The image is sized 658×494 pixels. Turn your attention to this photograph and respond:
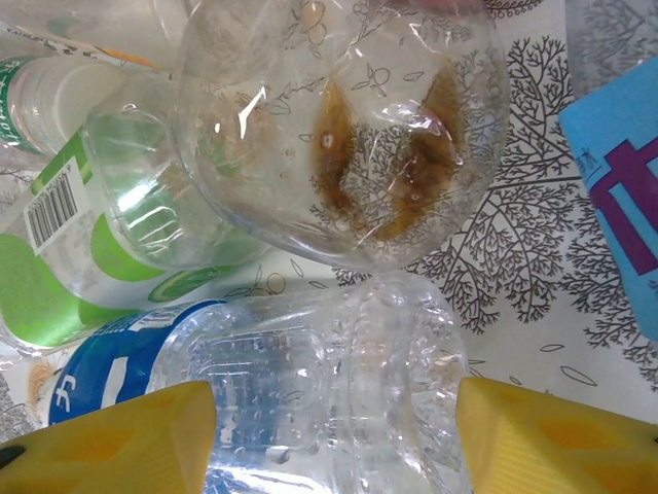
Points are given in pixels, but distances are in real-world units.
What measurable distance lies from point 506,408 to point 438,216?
0.063 m

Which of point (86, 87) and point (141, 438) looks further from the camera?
point (86, 87)

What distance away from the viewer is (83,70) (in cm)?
13.8

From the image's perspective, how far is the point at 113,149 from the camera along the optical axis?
0.110 meters

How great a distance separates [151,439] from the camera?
0.210 ft

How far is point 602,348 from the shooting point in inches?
4.19

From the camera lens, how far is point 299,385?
138 millimetres

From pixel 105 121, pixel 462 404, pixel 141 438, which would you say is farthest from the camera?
pixel 105 121

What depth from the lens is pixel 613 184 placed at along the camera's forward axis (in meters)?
0.073

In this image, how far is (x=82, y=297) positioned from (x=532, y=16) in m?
0.156

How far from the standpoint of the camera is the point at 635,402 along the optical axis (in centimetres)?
10.4

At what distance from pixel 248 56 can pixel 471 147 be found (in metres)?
0.091

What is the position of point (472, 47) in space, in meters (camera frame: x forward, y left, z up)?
(0.115, -0.041, 0.058)

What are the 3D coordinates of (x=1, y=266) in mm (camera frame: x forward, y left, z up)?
(136, 114, -7)

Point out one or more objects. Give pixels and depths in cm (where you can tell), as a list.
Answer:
- crushed clear bottle [320, 381]
- green-labelled bottle [93, 247]: 11.4 cm

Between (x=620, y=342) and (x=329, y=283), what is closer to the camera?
(x=620, y=342)

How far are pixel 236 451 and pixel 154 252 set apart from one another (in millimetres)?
75

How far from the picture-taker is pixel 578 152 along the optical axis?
3.12 inches
